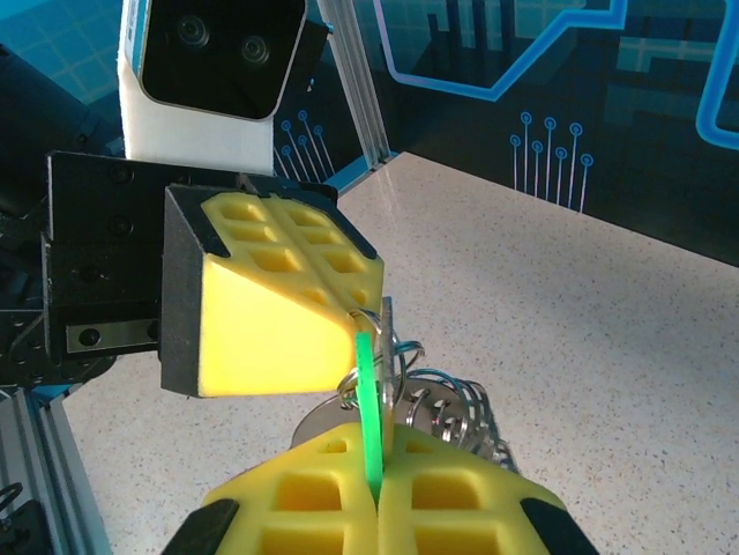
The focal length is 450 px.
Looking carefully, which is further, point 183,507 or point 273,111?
point 183,507

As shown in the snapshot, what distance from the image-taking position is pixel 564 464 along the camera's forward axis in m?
0.42

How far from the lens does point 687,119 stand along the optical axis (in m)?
0.47

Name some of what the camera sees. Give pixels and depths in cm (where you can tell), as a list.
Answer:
- key (367, 412): 6.7 cm
- keyring (348, 391)

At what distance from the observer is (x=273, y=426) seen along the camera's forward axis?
0.53 meters

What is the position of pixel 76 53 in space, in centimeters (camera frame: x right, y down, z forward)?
(-36.8, -28.5, 55.9)

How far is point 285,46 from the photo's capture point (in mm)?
141

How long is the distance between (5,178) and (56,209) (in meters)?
0.07

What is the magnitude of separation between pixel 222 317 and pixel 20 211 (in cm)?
13.9

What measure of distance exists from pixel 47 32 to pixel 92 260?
0.58 meters

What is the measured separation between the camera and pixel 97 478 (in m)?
0.54

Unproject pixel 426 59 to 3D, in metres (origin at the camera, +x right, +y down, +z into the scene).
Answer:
(0.085, -0.340, 0.687)

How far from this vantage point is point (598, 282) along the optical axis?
550 mm

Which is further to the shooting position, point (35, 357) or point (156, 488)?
point (156, 488)

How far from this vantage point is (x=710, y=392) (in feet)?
1.41

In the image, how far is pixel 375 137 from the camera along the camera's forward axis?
34.92 inches

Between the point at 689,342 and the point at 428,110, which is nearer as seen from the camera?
the point at 689,342

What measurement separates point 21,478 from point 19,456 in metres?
0.04
